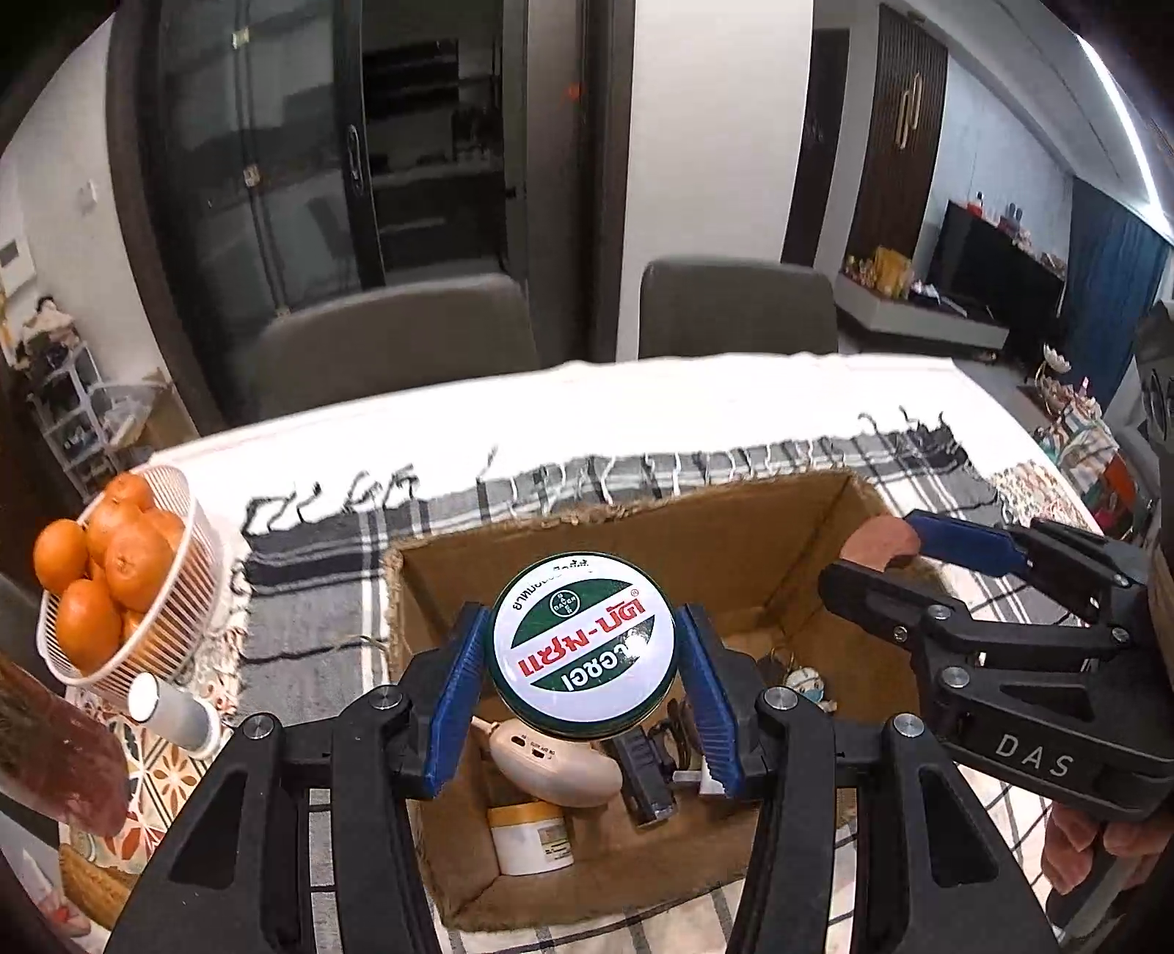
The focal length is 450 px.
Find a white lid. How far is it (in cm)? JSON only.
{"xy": [582, 646], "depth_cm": 10.3}
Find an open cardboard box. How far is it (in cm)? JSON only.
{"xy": [734, 536], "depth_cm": 22.7}
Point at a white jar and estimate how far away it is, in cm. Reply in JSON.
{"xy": [530, 835], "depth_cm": 17.8}
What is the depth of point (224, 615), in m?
0.29
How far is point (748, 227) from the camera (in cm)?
122.1
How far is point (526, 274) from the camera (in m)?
1.44
